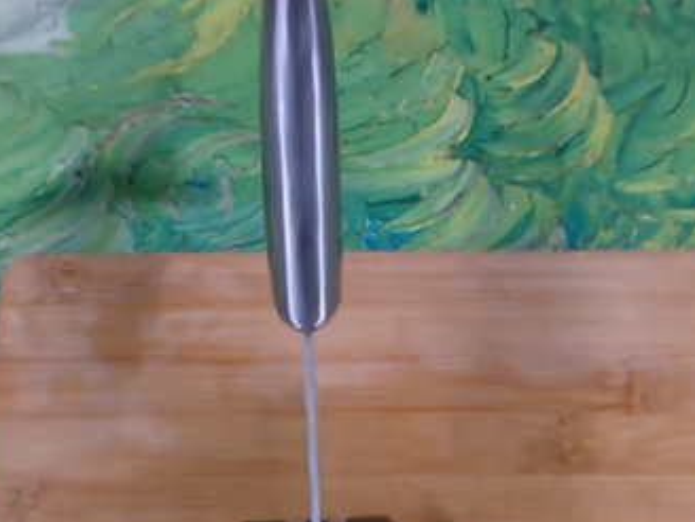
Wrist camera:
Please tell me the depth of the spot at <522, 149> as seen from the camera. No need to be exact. around 37 centimeters
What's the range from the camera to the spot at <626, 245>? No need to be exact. around 36 centimeters
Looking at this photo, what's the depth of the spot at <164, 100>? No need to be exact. around 37 centimeters
